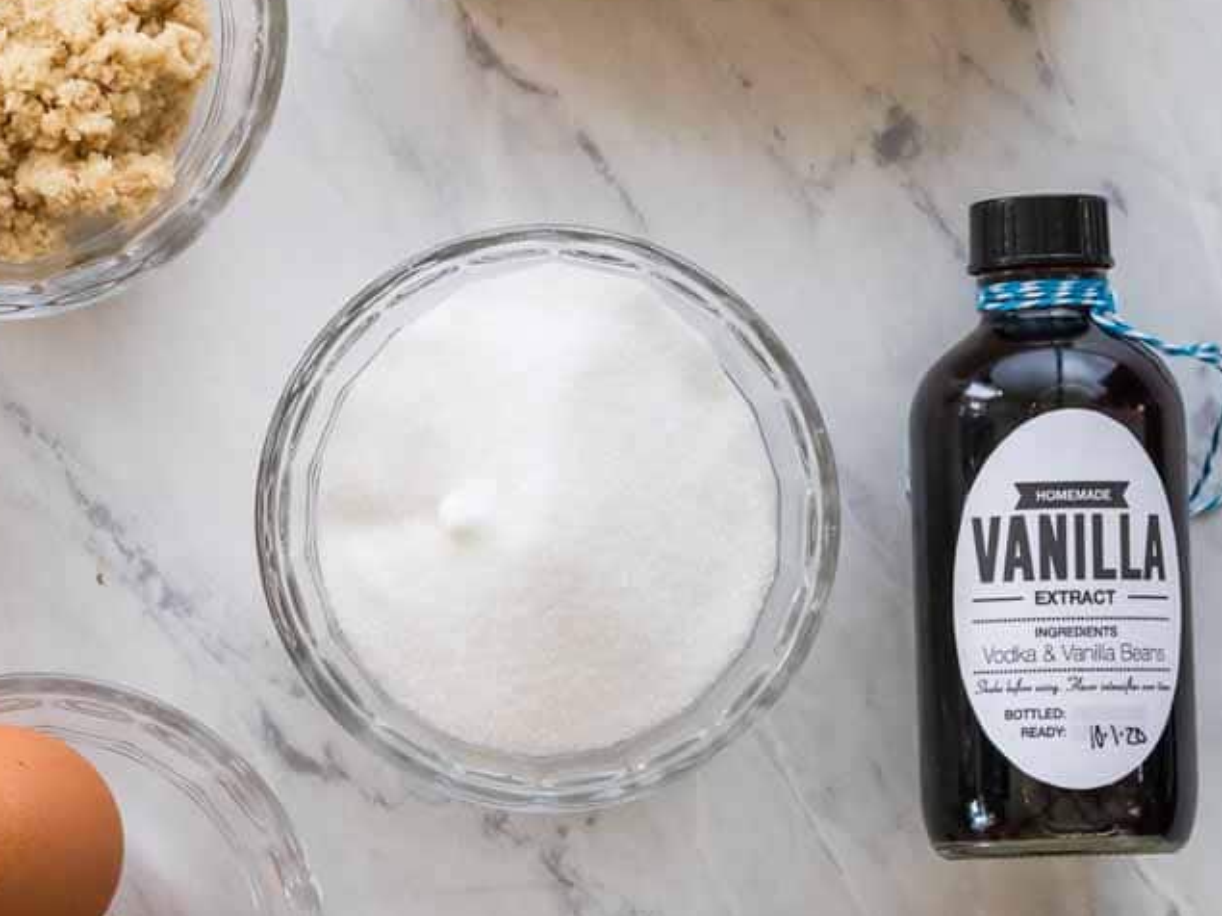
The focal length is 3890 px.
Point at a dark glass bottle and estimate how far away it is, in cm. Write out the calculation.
Position in the image: (1055, 562)
Edges: (1040, 195), (1061, 845)
Apparent size = sqrt((1061 - 1040)**2 + (845 - 195)**2) = 650 px
Actual size ~ 11.0 cm
Depth = focal length * actual size / apparent size = 3890 * 11.0 / 650 = 65.8 cm
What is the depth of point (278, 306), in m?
0.695
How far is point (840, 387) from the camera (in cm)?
70.0
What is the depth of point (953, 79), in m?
0.702
